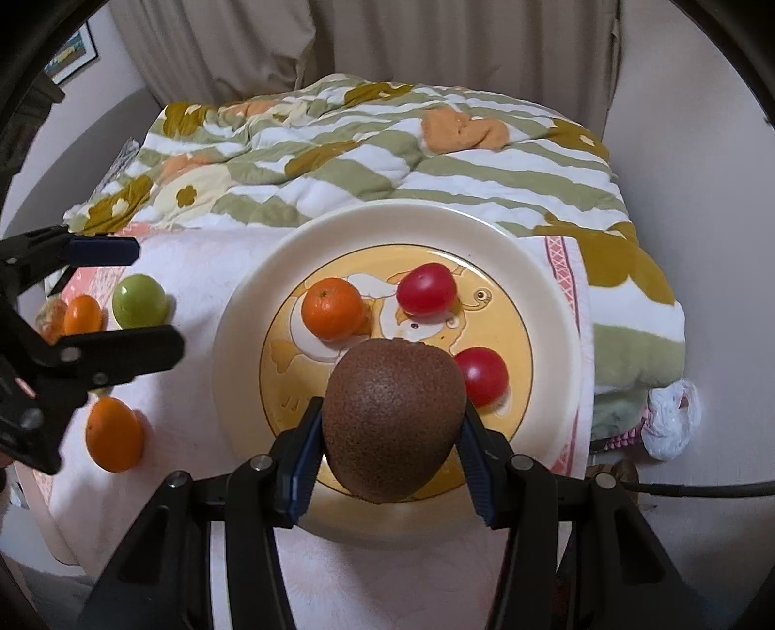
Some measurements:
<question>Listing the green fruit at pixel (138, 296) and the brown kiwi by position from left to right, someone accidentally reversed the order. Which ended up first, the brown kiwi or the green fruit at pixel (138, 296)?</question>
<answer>the brown kiwi</answer>
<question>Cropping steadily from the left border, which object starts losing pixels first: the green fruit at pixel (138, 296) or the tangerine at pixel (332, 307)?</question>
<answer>the green fruit</answer>
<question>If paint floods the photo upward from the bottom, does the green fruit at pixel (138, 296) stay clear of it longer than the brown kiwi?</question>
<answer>yes</answer>
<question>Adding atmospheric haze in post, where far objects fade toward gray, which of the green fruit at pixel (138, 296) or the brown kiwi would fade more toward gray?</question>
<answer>the green fruit</answer>
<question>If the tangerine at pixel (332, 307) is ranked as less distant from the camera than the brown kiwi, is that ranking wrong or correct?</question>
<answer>wrong</answer>
